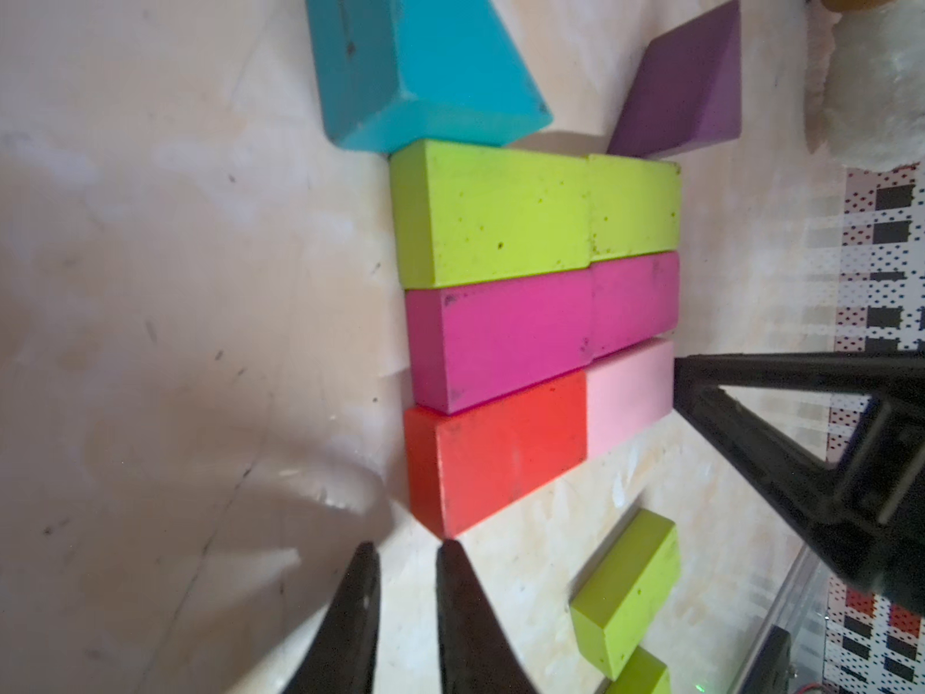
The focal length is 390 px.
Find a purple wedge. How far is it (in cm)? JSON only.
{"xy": [679, 90], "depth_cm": 13.1}
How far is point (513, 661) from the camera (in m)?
0.061
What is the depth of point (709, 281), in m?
0.205
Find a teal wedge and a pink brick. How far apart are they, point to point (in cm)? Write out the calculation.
Teal wedge: at (422, 73), depth ~ 6.3 cm
Pink brick: at (626, 397), depth ~ 13.7 cm
Gap in the image plane ~ 9.5 cm
Depth gap = 13.7 - 6.3 = 7.4 cm
Total distance = sqrt(gap in the image plane**2 + depth gap**2) = sqrt(9.5**2 + 7.4**2) = 12.0 cm
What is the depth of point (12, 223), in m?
0.059
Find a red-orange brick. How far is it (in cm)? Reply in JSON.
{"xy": [494, 450], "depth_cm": 10.2}
